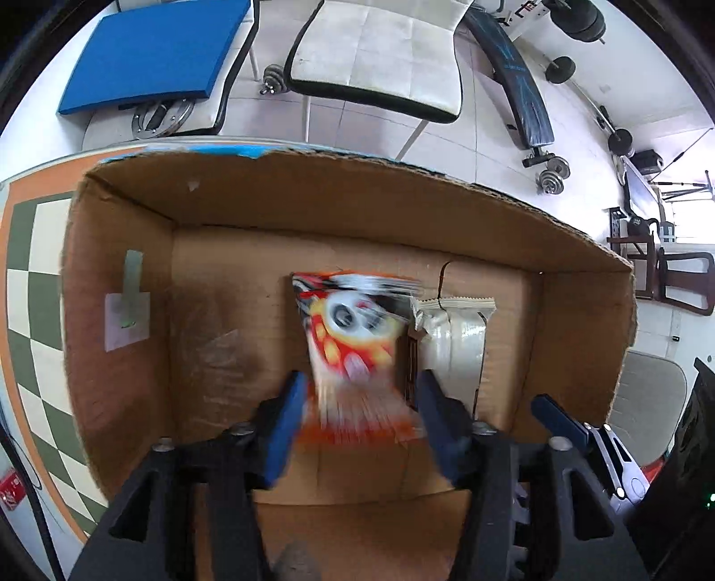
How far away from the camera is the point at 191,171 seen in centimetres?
8.0

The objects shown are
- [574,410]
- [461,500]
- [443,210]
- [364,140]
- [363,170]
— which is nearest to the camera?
[363,170]

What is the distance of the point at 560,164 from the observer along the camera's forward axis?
952 mm

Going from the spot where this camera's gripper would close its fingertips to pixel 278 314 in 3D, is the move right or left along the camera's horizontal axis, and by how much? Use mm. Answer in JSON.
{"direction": "left", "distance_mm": 53}

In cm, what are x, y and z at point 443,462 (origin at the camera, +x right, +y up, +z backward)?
(2.8, -5.2, -7.7)

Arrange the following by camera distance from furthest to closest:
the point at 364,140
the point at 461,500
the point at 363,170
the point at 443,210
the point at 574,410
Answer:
the point at 364,140 > the point at 461,500 > the point at 574,410 > the point at 443,210 > the point at 363,170

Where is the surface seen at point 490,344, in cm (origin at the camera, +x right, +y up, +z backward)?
(11.5, -3.6, -21.8)

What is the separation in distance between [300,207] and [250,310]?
85mm

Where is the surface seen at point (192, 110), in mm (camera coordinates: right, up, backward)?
(-333, 390, -377)

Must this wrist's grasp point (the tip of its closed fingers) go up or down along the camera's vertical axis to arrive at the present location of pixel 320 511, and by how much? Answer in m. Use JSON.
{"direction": "down", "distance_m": 0.146}

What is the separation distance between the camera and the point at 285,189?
0.104 meters

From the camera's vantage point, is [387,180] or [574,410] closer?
[387,180]

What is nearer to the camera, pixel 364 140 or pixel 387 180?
pixel 387 180

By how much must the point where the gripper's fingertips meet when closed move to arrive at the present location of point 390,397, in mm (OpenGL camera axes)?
(22, -27, -42)

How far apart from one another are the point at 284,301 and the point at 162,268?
0.087 meters

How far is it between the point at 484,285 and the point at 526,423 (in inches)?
5.65

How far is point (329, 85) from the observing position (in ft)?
1.456

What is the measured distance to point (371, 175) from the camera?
0.087 meters

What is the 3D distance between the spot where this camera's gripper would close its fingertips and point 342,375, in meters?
0.036

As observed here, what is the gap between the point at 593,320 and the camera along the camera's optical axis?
0.156 metres

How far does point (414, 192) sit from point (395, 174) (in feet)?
0.053

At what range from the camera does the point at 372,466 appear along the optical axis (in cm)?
20.1

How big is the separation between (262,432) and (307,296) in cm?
10.2

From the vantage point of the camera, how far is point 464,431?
0.254ft

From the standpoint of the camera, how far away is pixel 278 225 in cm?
16.0

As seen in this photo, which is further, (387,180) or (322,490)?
(322,490)

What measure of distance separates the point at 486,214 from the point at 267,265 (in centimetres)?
13.5
